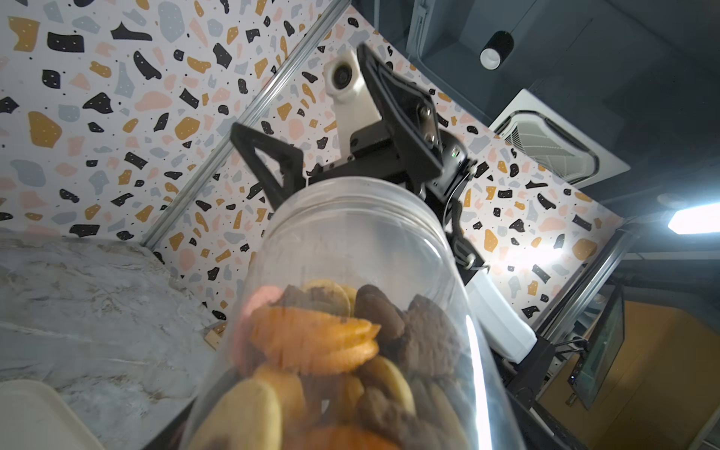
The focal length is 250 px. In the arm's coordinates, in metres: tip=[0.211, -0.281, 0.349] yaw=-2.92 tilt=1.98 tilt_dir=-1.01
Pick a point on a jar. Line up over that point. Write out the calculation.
Jar: at (353, 361)
Where the gripper would land: below the image
Offset right in the image ≈ -0.013 m
Offset up in the image ≈ -0.041 m (measured in the arm's xy plane; from this camera angle, the point appears above the landing spot)
Image right, in the arm's axes = (cos(yaw), sin(yaw)) = (cos(-2.92), sin(-2.92)) = (-0.976, -0.220)
Image up, in the arm's axes = (-sin(yaw), cos(yaw)) = (0.220, -0.976)
Move = offset right × image right + offset up × image up = -0.013 × (-0.976, -0.220) + (-0.041) × (0.220, -0.976) = (0.004, 0.043) m
Goal = tip + move = (0.211, -0.281) + (0.004, 0.043) = (0.215, -0.238) m
Distance to move = √(0.004² + 0.043²) = 0.043 m
Already lined up (within 0.02 m)? 0.043 ≥ 0.02, so no
